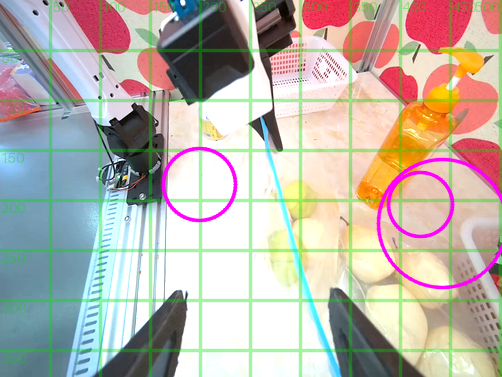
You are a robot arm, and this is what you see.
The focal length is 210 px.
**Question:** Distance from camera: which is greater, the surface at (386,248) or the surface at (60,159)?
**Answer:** the surface at (60,159)

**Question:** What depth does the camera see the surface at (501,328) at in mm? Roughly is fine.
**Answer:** 268 millimeters

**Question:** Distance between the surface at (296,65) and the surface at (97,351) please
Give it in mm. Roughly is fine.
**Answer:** 811 millimeters

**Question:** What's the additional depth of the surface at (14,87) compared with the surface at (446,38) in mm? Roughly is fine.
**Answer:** 78 millimeters

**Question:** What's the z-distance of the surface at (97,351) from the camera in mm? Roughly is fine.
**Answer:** 323 millimeters

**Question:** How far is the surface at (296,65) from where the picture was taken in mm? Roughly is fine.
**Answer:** 694 millimeters

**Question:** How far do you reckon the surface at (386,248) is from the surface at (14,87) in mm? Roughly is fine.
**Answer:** 980 millimeters

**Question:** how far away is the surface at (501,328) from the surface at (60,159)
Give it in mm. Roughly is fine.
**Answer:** 877 millimeters

